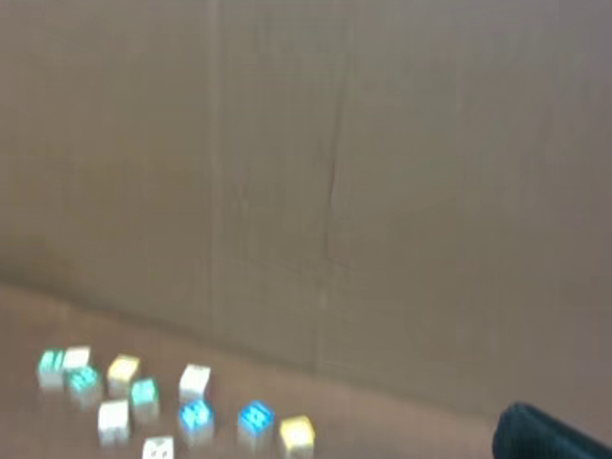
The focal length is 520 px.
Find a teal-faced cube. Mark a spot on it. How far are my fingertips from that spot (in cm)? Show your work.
Where the fingertips would meet: at (244, 428), depth ≈ 9.5 cm
Teal-faced cube: at (195, 413), depth ≈ 58.1 cm
Ahead = object depth - fingertip depth = 58.1 - 9.5 = 48.6 cm
Right of the fingertips ≈ -5.6 cm
Down from the fingertips ≈ 16.2 cm
Distance = √(ahead² + right² + down²) = √(48.6² + (-5.6)² + 16.2²) = 51.5 cm
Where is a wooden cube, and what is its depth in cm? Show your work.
Location: (113, 414)
Edges: (114, 402), (114, 443)
Span in the image = 443 - 402 = 41 px
Real span ≈ 4.5 cm
Depth = focal length × real span / span in the image = 520 × 4.5 / 41 = 57.1 cm
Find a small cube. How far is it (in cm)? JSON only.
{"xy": [159, 446], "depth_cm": 54.2}
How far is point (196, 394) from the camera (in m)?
0.61
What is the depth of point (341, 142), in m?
0.53
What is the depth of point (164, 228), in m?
0.69
